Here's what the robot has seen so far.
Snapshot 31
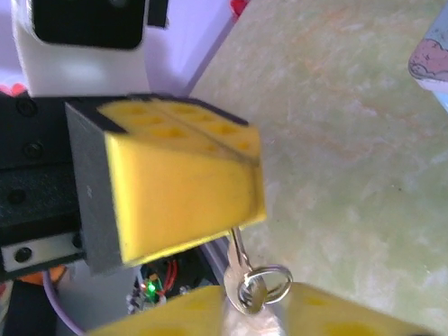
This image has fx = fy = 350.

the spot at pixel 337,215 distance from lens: 29.2 centimeters.
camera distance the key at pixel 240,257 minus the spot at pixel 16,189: -2.7 centimeters.
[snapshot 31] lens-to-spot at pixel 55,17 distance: 12.5 centimeters.
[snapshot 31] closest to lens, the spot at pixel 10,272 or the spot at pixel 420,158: The spot at pixel 10,272.
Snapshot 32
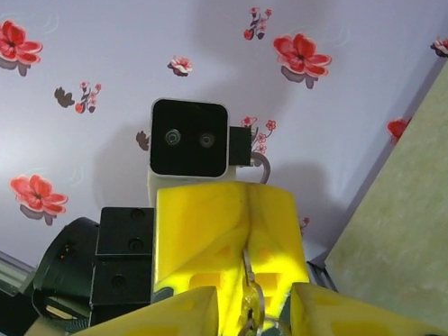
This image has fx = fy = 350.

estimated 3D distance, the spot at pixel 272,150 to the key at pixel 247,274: 60.6 centimeters.
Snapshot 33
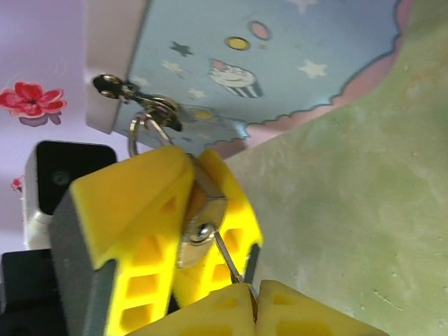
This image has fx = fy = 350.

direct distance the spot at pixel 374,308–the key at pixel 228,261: 9.3 centimeters.
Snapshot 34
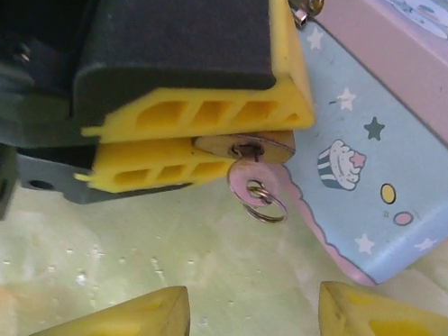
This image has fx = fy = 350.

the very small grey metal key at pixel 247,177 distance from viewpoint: 10.1 centimeters.
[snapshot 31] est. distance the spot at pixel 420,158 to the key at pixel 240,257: 21.4 centimeters.
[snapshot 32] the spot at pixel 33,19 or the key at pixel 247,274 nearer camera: The key at pixel 247,274.
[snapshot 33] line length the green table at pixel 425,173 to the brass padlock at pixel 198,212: 9.2 centimeters.
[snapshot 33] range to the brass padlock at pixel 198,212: 10.6 centimeters.
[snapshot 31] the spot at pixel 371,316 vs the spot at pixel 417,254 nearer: The spot at pixel 371,316.
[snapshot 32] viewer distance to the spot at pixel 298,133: 68.7 centimeters.
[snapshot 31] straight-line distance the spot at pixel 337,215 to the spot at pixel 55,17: 24.6 centimeters.
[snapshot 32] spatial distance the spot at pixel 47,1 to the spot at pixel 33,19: 4.3 centimeters.
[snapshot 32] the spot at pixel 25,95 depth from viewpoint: 71.1 centimeters.
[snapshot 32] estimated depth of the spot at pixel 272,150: 69.4 centimeters.
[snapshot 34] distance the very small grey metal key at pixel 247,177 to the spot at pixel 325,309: 4.1 centimeters.
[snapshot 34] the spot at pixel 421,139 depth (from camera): 8.5 centimeters.
